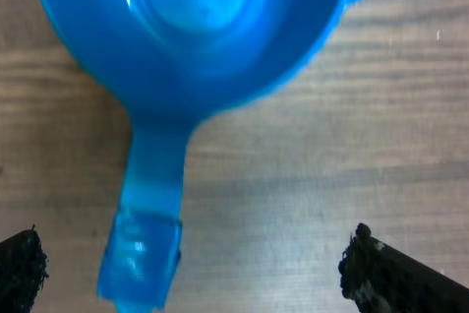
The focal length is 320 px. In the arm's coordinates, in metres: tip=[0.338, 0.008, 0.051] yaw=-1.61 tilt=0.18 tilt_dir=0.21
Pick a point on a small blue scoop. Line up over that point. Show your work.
Small blue scoop: at (192, 31)
Spot straight below the gripper: (204, 172)
Error right in the image ≈ -0.006 m
Error up in the image ≈ 0.064 m
Image right, in the arm's axes = (cos(yaw), sin(yaw)) = (cos(-1.61), sin(-1.61)) = (-0.039, -0.999)
Image up, in the arm's axes = (-sin(yaw), cos(yaw)) = (0.999, -0.039)
Move = error right · image right + error up · image up = -0.006 · (-0.039, -0.999) + 0.064 · (0.999, -0.039) = (0.064, 0.003) m
Goal = tip + move = (0.338, 0.008) + (0.064, 0.003) = (0.402, 0.011) m
Distance to move = √(0.064² + 0.003²) = 0.064 m
Lined up before the move (within 0.02 m)? 0.064 ≥ 0.02, so no
